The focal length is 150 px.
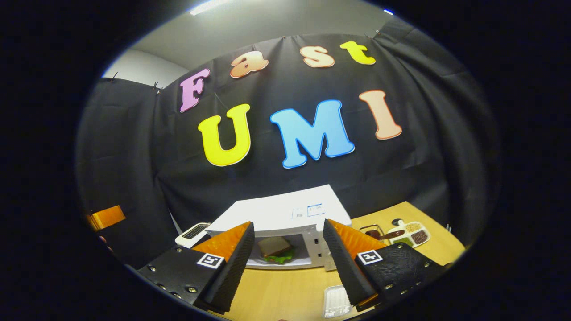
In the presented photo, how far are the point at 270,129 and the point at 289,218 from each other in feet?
1.479

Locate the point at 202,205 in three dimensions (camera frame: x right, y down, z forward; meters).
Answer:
(-0.477, 0.271, 0.677)

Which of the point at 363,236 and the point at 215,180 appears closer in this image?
the point at 363,236

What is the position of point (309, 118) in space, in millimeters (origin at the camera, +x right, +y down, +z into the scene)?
(103, -231, 612)

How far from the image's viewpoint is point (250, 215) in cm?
41.1

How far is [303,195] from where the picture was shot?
0.507m

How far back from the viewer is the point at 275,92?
24.05 inches

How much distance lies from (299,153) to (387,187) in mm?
499

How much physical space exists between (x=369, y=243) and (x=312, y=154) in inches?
22.02

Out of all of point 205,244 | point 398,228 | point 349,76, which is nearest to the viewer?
point 205,244

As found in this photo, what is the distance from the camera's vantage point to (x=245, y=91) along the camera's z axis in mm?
620

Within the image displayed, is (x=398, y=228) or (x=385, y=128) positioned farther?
(x=385, y=128)

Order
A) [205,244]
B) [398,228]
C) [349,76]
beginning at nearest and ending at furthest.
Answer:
[205,244]
[398,228]
[349,76]

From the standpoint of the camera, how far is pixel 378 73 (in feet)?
1.741

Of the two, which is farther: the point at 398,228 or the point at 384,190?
the point at 384,190

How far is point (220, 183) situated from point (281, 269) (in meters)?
0.541

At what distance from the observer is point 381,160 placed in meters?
0.585

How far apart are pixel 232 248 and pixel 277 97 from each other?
0.681 meters

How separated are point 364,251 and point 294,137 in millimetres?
593

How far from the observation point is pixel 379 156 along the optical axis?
0.585 metres

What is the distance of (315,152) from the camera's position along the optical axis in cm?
62.4

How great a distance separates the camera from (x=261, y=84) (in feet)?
2.002

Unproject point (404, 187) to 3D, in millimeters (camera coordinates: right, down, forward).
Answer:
(638, 146, 567)
